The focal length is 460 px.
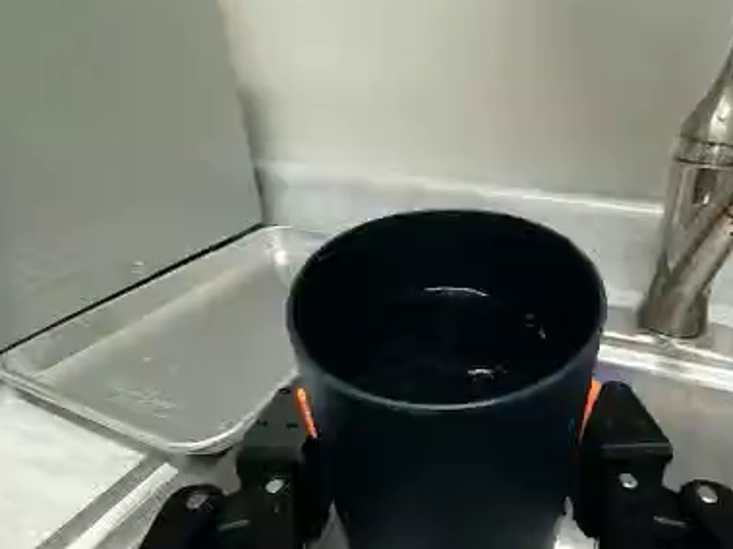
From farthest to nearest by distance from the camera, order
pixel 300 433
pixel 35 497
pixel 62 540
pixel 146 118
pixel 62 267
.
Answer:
1. pixel 146 118
2. pixel 62 267
3. pixel 35 497
4. pixel 62 540
5. pixel 300 433

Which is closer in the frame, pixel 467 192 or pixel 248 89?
pixel 467 192

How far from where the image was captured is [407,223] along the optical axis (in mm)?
150

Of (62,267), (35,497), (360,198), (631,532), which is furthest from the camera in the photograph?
(360,198)

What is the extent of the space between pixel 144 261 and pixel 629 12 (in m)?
0.508

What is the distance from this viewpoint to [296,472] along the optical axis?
12.8 centimetres

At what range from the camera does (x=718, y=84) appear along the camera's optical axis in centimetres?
28.5

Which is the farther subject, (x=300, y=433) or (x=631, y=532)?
(x=300, y=433)

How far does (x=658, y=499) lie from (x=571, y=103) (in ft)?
1.350

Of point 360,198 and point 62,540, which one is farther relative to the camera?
point 360,198

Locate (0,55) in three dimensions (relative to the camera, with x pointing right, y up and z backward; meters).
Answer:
(-0.254, 0.155, -0.372)

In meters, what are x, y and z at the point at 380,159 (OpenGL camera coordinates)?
(0.018, 0.137, -0.564)

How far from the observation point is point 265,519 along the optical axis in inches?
4.67

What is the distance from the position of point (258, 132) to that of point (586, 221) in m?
0.433

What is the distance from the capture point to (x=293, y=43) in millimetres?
561

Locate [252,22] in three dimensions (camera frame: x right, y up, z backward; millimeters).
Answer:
(-130, 295, -576)

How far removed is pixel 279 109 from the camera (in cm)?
60.9

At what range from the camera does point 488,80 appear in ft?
1.517

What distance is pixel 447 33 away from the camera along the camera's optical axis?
0.465 meters

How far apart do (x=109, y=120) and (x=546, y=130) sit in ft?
1.317

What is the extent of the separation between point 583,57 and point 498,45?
3.29 inches

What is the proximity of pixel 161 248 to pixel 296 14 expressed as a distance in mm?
296

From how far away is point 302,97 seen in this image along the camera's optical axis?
0.584 meters
